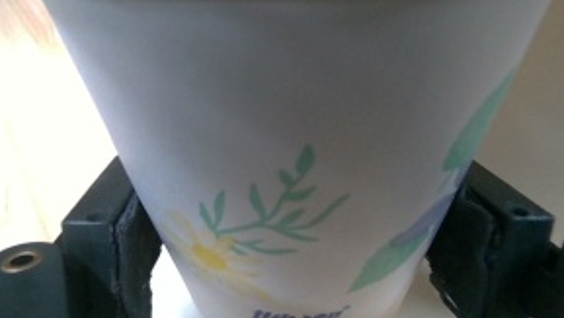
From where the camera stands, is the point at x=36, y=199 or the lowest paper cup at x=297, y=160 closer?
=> lowest paper cup at x=297, y=160
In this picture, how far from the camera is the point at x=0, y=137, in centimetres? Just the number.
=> 18.2
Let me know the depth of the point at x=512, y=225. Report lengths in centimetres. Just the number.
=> 7.2
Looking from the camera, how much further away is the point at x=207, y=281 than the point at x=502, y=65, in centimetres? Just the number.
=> 2.6
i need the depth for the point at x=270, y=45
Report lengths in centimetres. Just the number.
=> 3.8
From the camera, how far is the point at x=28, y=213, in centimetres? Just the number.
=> 15.7
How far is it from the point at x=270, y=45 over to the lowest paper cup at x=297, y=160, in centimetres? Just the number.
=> 1.5
